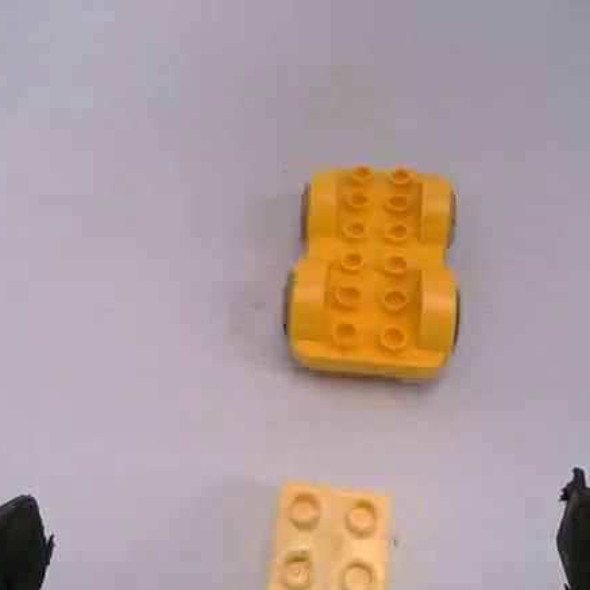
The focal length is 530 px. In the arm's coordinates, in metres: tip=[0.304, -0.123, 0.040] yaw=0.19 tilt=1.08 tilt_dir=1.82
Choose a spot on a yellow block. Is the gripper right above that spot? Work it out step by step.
Yellow block: pixel (331, 546)
Spot straight below the gripper: (328, 577)
Gap right in the picture: about 0.002 m
Gap up in the picture: about 0.008 m
Picture right, in the arm's axes = (cos(yaw), sin(yaw)) = (cos(0.19), sin(0.19)) = (0.982, 0.189)
Picture up, in the arm's axes = (-sin(yaw), cos(yaw)) = (-0.189, 0.982)
Move = gap right * picture right + gap up * picture up = 0.002 * (0.982, 0.189) + 0.008 * (-0.189, 0.982) = (0.000, 0.008) m
New position = tip + move = (0.304, -0.123) + (0.000, 0.008) = (0.304, -0.115) m
Distance to move = sqrt(0.000^2 + 0.008^2) = 0.008 m
Lined up (within 0.02 m)? 0.008 < 0.02, so yes
